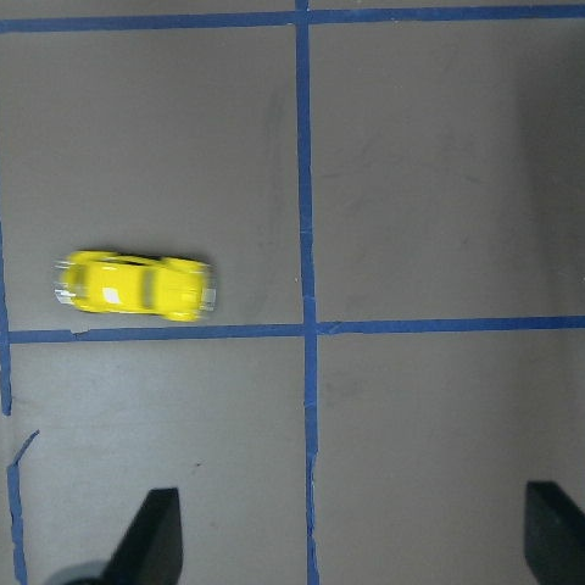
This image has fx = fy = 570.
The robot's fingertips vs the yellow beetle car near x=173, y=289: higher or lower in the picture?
lower
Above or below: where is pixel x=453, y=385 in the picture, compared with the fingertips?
above
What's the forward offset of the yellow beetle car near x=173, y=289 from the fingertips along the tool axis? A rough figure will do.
approximately 11 inches
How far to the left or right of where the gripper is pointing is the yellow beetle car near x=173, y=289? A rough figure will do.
left: 5 inches
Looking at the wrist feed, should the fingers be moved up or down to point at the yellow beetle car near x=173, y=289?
up
